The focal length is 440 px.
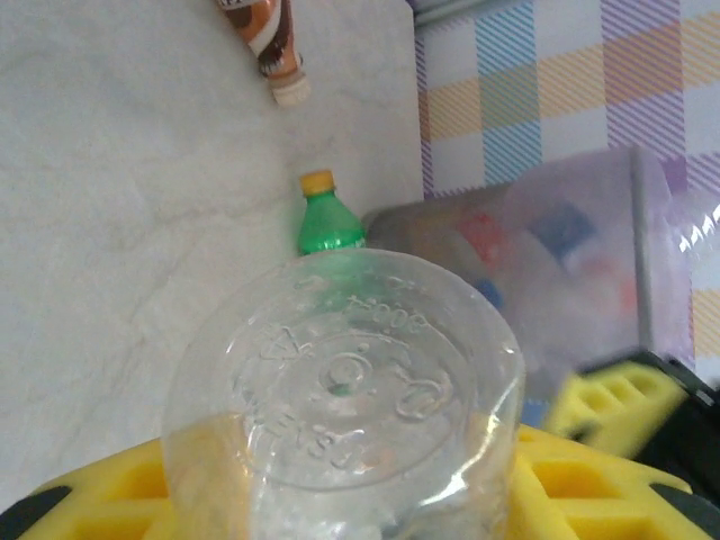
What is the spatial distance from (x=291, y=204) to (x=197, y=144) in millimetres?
111

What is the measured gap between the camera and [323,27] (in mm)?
470

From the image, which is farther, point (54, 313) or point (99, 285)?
point (99, 285)

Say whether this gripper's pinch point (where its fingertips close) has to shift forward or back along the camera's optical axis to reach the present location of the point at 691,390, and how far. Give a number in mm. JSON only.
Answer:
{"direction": "forward", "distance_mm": 91}

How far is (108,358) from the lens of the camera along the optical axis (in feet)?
0.867

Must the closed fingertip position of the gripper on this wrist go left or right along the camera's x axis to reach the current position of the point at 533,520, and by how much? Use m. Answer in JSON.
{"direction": "right", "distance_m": 0.023}

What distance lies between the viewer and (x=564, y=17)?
2.085 feet

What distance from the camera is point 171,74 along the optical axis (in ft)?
1.015

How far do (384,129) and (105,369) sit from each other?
44.5cm

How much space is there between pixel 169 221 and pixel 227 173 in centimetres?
6.8

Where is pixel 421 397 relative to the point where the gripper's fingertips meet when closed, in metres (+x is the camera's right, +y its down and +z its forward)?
(0.011, -0.014, -0.017)

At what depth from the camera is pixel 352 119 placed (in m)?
0.514

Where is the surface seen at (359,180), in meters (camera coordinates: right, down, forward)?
(0.007, -0.107, 0.521)

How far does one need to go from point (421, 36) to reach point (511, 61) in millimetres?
162

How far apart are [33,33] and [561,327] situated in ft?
1.309

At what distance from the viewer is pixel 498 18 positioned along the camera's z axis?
0.684m

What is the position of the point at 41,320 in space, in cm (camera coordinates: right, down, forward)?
(-16.7, 2.6, 23.4)

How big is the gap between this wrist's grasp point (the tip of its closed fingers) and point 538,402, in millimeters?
355

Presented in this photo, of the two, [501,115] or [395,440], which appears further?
[501,115]

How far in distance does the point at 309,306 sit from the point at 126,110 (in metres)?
0.256

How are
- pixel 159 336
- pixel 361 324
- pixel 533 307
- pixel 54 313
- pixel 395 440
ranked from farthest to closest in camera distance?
pixel 533 307
pixel 159 336
pixel 54 313
pixel 361 324
pixel 395 440

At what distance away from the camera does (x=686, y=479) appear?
18.9cm

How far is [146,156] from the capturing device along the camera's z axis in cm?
29.1

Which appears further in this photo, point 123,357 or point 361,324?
point 123,357

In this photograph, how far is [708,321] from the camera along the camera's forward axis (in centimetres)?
56.4

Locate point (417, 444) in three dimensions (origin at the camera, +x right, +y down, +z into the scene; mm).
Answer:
(10, 26, 67)

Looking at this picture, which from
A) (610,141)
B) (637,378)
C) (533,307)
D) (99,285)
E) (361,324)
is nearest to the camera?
(361,324)
